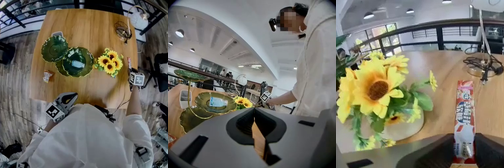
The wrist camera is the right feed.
Query: Camera-to-spot at (497, 43) range (mm)? Digits only.
Result: 653
Query: am i right that the slim red-and-white stick packet at (464, 109) is further from camera than the spot at (481, 131)
(yes/no)
Result: No
Query: nearer the camera? the spot at (473, 29) or the spot at (494, 88)
Result: spot at (494, 88)
Query: Check: the spot at (446, 79) nearer than 600 mm to camera? (yes/no)
Result: Yes
Query: What's the depth to the spot at (471, 34) (mm)? Digits only.
Result: 4591
Query: Tell me how far into the scene the spot at (416, 14) sits, measured from the camera. Measure in mm. Digits only.
Result: 5390
Query: How far do you reckon the spot at (446, 79) is from the slim red-and-white stick packet at (464, 109) (mm)? Digits only.
Result: 271
